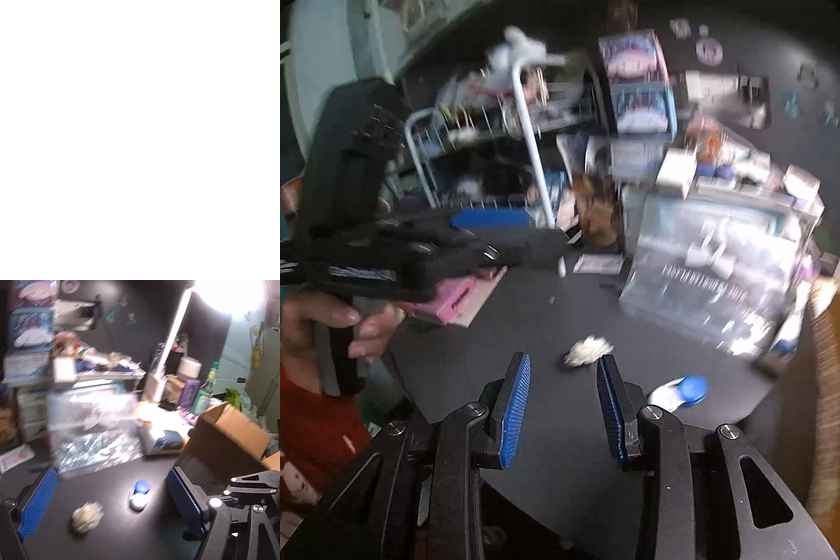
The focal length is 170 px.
Compare the bright desk lamp @ <167, 348> with the open cardboard box @ <226, 438>: which one is closer to the camera? -> The open cardboard box, it seems.
Compare the spot at pixel <70, 330> with the spot at pixel <16, 299>: which one is closer to the camera? -> The spot at pixel <16, 299>, it seems.
Compare the spot at pixel <22, 321> with the spot at pixel <87, 459>: which one is closer to the camera? -> The spot at pixel <22, 321>, it seems.
Compare the spot at pixel <177, 433> with the crumpled white paper ball @ <85, 516>: which one is closer to the camera? -> The crumpled white paper ball @ <85, 516>, it seems.
